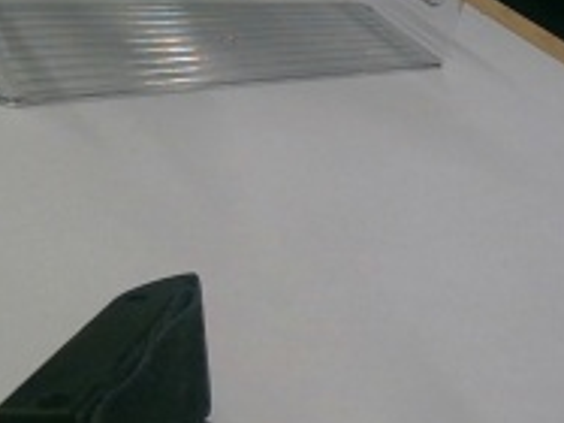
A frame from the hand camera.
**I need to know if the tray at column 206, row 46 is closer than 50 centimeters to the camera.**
yes

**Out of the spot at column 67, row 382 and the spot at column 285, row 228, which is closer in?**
the spot at column 67, row 382

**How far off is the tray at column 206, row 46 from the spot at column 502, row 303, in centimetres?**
20.4 centimeters

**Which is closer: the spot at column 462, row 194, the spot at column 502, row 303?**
the spot at column 502, row 303

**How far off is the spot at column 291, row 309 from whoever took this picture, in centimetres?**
21.9 centimeters

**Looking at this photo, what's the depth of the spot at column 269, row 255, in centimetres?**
23.9 centimeters

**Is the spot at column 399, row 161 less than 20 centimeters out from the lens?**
no

